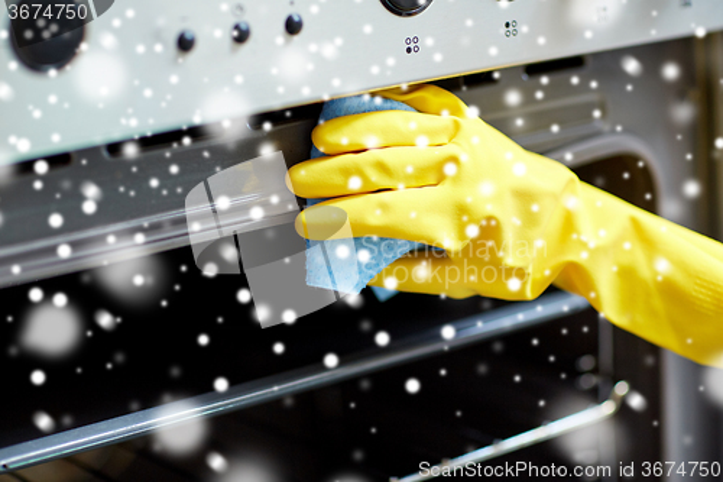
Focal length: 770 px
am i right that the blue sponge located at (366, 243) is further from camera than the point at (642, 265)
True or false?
false
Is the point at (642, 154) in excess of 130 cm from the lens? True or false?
false
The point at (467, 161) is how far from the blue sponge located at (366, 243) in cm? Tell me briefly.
Close to 9.1 cm.
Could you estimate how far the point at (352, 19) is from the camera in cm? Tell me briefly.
Estimated at 47.5 cm.
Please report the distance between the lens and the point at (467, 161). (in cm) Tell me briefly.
Roughly 53.5 cm.
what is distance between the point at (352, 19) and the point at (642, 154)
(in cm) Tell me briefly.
30.2 cm
